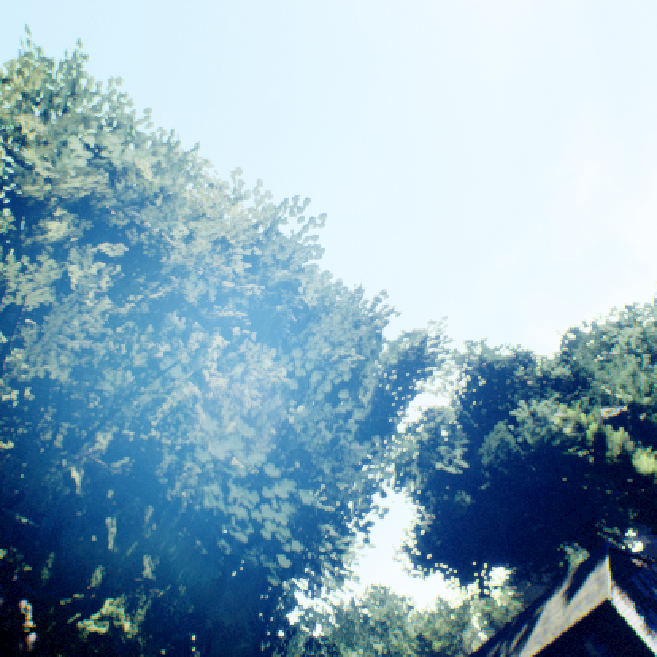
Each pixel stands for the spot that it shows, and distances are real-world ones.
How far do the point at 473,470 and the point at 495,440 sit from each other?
11.9ft

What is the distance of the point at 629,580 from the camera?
3594cm

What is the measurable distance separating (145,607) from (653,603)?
112ft

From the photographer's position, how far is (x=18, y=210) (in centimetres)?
1706

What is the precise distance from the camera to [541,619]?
117 feet

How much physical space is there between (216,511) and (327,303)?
1967cm

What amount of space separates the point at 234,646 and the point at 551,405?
39.0m

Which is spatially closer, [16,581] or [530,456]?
[16,581]

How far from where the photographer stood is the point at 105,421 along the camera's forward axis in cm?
1106

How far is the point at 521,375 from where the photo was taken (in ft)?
202

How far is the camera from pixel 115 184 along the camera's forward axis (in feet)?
61.3

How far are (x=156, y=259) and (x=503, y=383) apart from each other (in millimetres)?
48278

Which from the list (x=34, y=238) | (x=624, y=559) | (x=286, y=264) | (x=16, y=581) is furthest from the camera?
(x=624, y=559)

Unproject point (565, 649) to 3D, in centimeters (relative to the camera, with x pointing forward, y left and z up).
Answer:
(3318, -1403, -1893)

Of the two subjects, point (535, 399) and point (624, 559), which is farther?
point (535, 399)

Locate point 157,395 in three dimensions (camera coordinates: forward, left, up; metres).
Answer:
(10.24, 3.46, -1.31)

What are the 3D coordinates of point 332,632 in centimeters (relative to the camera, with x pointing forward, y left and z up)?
(6695, -23, -3715)

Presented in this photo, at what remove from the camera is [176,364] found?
464 inches

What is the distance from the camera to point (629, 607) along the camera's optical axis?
32.9 metres

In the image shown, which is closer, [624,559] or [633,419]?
[624,559]

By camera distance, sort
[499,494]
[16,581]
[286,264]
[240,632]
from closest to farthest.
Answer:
[16,581], [240,632], [286,264], [499,494]

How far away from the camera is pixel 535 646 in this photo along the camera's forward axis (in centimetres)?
3351

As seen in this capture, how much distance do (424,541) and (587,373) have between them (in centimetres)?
2675
